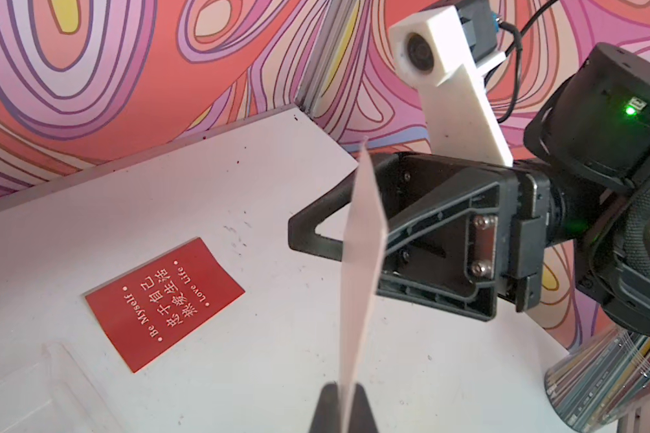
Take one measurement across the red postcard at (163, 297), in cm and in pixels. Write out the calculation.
Physical size ≈ 9.2 cm
Edge pixels: (142, 266), (189, 333)
Apparent size = sqrt((189 - 142)^2 + (333 - 266)^2) = 82 px
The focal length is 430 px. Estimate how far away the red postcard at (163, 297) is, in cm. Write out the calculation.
Distance from the camera = focal length * physical size / apparent size = 430 * 9.2 / 82 = 48.2 cm
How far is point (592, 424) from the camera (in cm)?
57.0
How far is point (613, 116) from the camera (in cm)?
24.3
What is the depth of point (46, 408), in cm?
37.9
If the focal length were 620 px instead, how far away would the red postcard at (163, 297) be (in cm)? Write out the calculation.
Distance from the camera = focal length * physical size / apparent size = 620 * 9.2 / 82 = 69.6 cm
